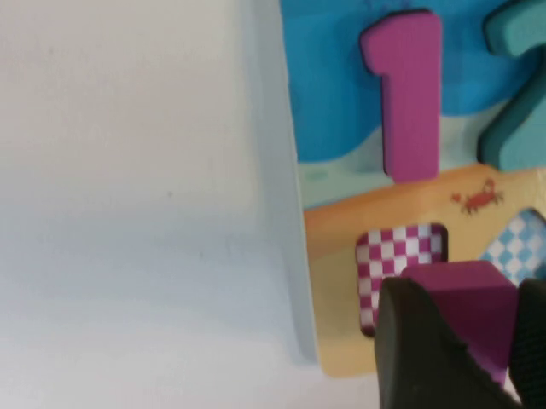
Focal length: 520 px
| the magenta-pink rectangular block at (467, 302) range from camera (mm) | 112 |
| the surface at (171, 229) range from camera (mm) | 140 |
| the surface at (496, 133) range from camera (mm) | 119 |
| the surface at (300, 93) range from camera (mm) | 116 |
